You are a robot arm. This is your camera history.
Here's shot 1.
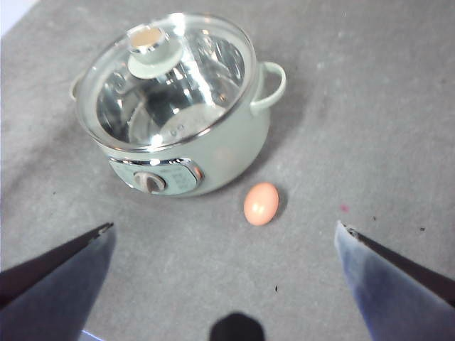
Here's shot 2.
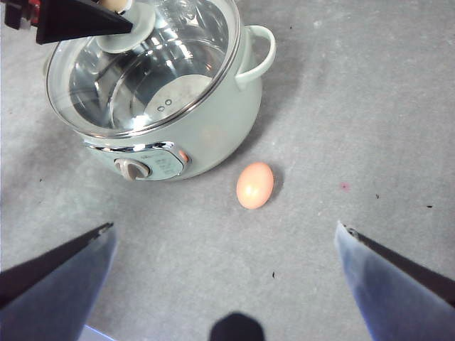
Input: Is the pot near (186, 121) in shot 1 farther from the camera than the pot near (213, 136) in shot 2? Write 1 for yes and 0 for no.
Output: 1
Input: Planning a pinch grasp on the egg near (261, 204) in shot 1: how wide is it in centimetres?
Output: 4.4
